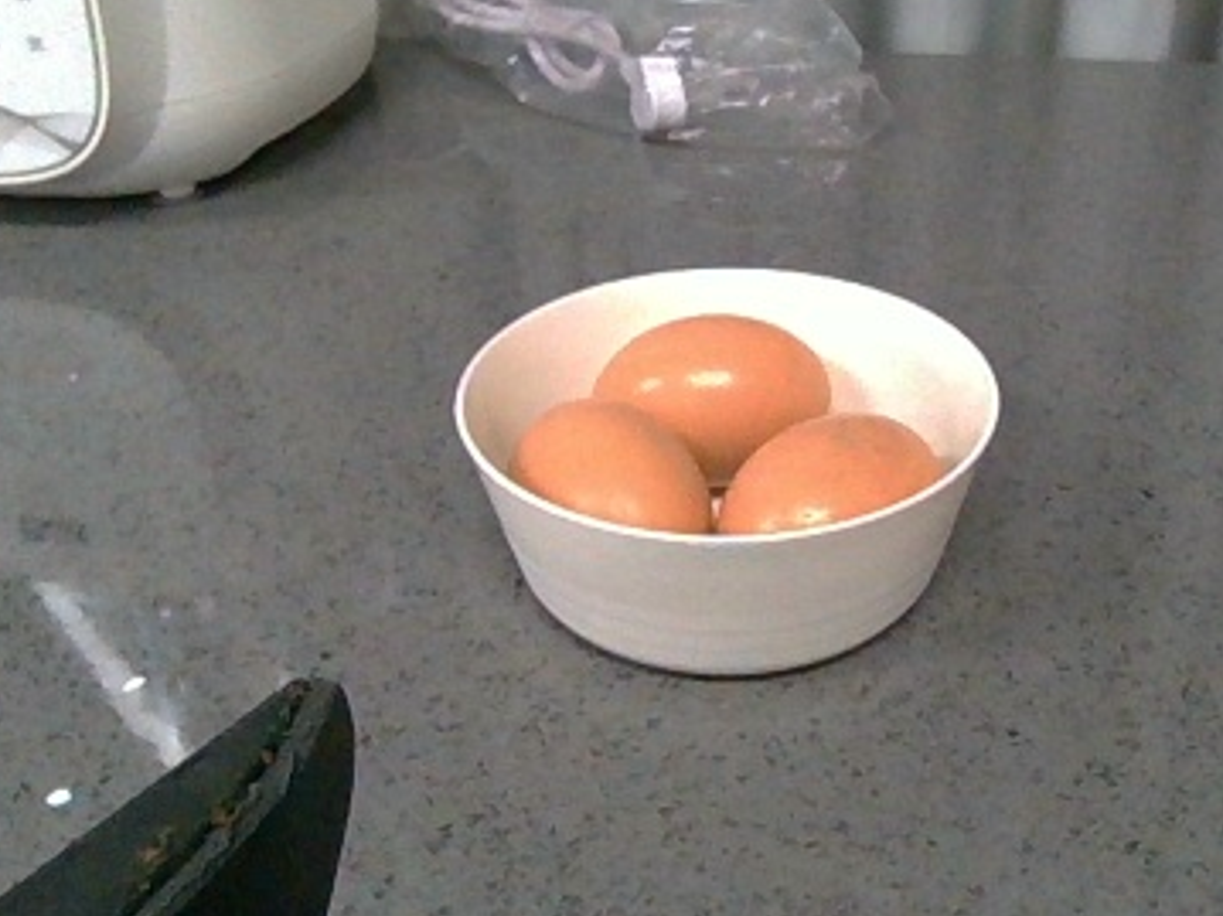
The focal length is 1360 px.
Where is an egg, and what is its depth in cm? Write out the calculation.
Pixel: (846, 464)
Opposite edges: (723, 499), (923, 442)
Size in the image = √((923 - 723)² + (499 - 442)²) = 208 px
Physical size ≈ 4.4 cm
Depth = focal length × physical size / size in the image = 1360 × 4.4 / 208 = 28.8 cm
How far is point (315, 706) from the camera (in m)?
0.095
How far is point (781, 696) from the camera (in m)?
0.281
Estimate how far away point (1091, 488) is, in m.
0.350
